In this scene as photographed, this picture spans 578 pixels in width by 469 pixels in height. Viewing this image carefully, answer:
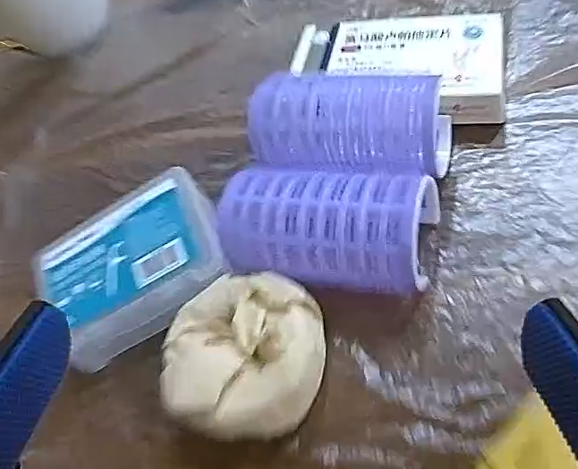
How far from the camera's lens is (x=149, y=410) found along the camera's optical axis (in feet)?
0.636

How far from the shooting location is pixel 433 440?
156 millimetres

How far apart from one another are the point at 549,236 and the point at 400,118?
0.215ft

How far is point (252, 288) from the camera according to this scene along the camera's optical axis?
0.177 m

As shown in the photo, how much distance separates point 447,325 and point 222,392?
7.4 centimetres

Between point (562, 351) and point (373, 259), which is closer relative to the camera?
point (562, 351)

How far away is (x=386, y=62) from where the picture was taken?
0.218 metres

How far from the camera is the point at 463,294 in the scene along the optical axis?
176 mm

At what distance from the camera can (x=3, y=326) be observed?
242 millimetres

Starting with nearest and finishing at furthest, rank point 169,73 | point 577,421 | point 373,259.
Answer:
point 577,421 < point 373,259 < point 169,73

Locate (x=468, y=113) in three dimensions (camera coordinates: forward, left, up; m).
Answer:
(0.202, -0.070, 0.046)

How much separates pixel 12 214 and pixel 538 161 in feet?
0.860

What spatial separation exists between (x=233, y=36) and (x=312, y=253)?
0.163 meters

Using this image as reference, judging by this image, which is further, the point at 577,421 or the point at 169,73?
the point at 169,73

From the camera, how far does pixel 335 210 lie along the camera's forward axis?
173 mm

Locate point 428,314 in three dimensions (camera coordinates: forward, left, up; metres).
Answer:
(0.177, -0.045, -0.027)

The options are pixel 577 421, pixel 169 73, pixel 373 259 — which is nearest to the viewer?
pixel 577 421

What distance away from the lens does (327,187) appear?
176mm

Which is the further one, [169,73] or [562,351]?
[169,73]

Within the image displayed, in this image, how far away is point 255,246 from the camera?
186 millimetres

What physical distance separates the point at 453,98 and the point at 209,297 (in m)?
0.116

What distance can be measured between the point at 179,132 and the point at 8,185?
4.66 inches

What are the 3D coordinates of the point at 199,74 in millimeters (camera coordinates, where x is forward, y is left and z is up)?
(280, 48, 84)
